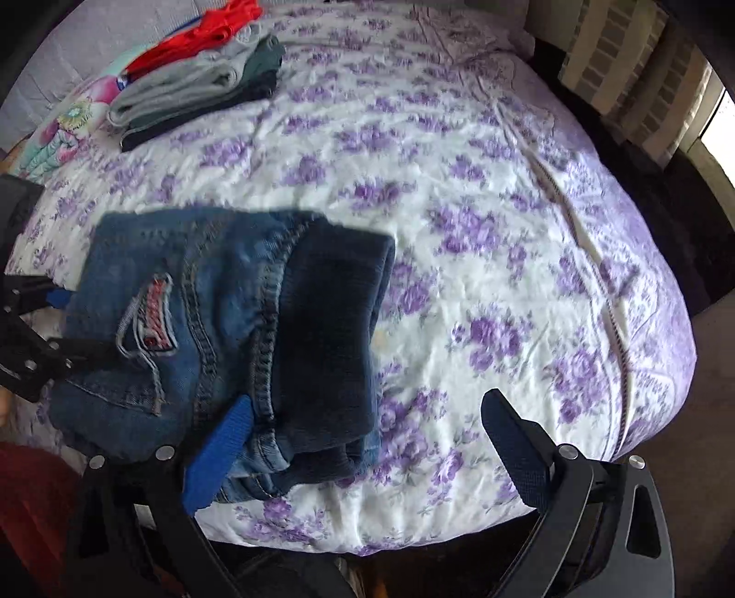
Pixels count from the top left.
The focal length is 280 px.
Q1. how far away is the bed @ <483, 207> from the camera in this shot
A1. 23.6 cm

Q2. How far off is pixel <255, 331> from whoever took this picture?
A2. 11.8 cm

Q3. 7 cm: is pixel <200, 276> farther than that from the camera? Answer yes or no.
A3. Yes

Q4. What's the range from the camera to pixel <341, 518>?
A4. 13.1 cm

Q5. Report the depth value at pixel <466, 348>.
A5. 17.6 cm

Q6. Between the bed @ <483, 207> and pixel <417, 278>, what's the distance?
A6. 11.0 cm

